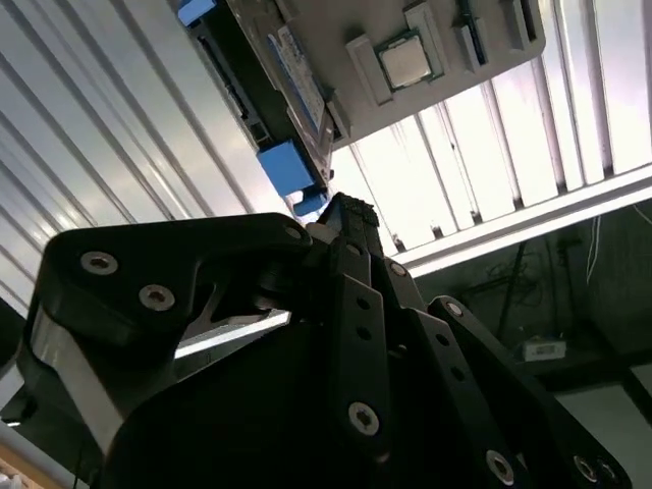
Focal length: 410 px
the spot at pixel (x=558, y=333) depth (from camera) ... 61.4 inches.
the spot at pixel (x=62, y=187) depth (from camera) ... 15.8 inches.
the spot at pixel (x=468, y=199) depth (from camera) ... 15.2 inches.
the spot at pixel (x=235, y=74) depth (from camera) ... 7.4 inches.
